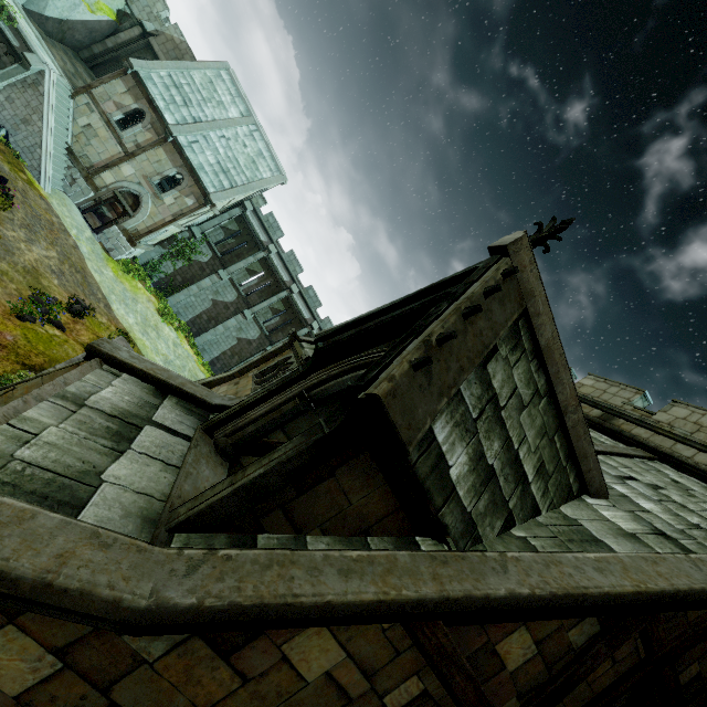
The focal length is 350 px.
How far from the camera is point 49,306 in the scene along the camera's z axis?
1407cm

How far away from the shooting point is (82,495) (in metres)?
3.34

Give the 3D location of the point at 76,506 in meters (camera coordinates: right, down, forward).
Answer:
(-2.51, 1.39, 3.20)

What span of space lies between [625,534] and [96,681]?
266 inches

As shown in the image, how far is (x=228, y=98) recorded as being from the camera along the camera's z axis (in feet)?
83.4

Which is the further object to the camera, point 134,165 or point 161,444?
point 134,165

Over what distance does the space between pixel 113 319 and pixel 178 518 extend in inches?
757

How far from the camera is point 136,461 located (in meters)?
4.17

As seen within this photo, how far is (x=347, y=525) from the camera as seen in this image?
13.2 ft

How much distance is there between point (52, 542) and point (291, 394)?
3.45 m

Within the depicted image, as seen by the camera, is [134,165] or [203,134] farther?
[203,134]

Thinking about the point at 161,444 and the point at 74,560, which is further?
the point at 161,444

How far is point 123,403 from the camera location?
511cm

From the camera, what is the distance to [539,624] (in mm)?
4078

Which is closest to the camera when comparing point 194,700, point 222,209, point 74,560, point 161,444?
point 74,560

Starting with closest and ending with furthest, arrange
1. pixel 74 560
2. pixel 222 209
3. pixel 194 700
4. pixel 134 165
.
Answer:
1. pixel 74 560
2. pixel 194 700
3. pixel 134 165
4. pixel 222 209

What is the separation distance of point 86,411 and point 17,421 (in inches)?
31.3

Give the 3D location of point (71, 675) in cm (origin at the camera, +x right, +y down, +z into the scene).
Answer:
(-220, 251, 275)

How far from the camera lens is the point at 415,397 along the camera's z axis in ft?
11.8

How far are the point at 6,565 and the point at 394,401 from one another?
9.81 ft

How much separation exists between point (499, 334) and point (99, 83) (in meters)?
28.3

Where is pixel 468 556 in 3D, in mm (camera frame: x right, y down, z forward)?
(1266, 2223, 3877)

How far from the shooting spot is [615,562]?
4383 mm
